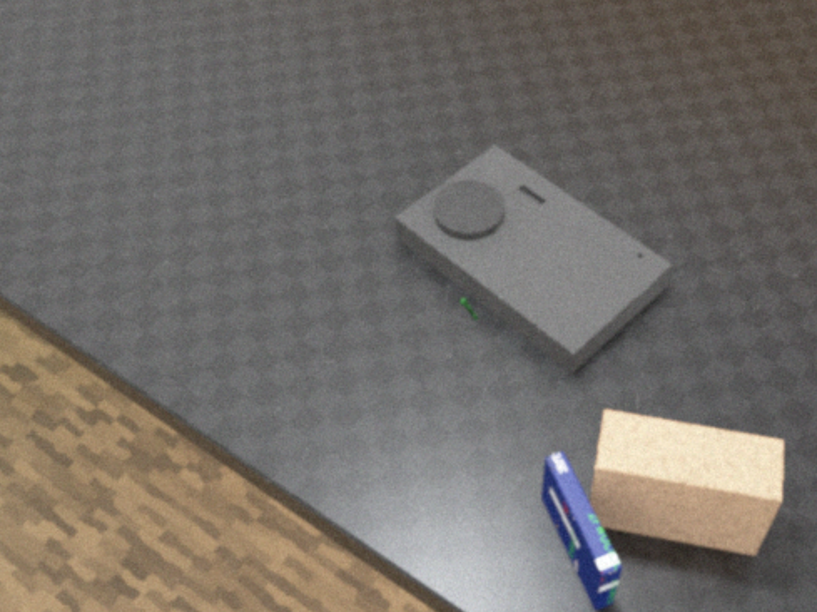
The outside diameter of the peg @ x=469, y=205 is 51 millimetres.
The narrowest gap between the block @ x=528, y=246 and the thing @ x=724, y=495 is 71 millimetres.
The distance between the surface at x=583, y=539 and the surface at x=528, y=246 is 233 millimetres.
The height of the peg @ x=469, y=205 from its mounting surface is 8 millimetres.
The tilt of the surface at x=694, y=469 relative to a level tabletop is 0°.
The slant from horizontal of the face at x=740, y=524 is 90°.
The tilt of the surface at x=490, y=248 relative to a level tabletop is 0°.
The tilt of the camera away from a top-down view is 37°.
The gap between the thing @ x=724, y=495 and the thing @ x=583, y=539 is 7 millimetres.
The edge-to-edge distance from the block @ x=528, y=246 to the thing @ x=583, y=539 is 87 millimetres.
